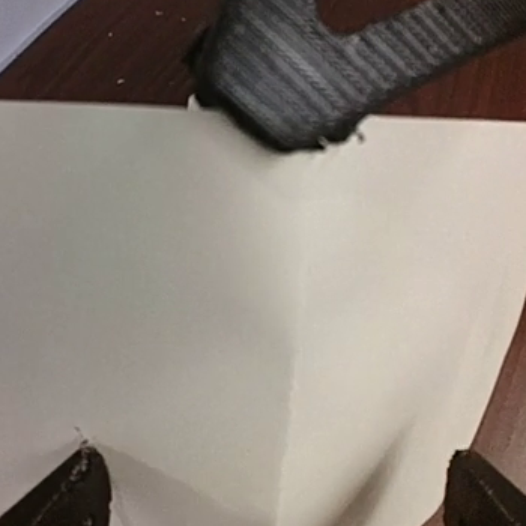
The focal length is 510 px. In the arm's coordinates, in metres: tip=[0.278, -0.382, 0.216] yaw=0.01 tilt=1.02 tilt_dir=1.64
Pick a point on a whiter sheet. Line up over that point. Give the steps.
Whiter sheet: pixel (274, 334)
Going straight down, the gripper lands at: (276, 480)
Error right in the picture: about 0.002 m
Error up in the picture: about 0.018 m
Picture right, in the arm's axes = (cos(yaw), sin(yaw)) = (cos(0.01), sin(0.01)) = (1.000, 0.010)
Picture up, in the arm's axes = (-sin(yaw), cos(yaw)) = (-0.010, 1.000)
Move = error right * picture right + error up * picture up = 0.002 * (1.000, 0.010) + 0.018 * (-0.010, 1.000) = (0.002, 0.018) m
New position = tip + move = (0.278, -0.382) + (0.002, 0.018) = (0.280, -0.364) m
Length of the move = sqrt(0.002^2 + 0.018^2) = 0.018 m
Lined up already (within 0.02 m)? 0.018 < 0.02, so yes
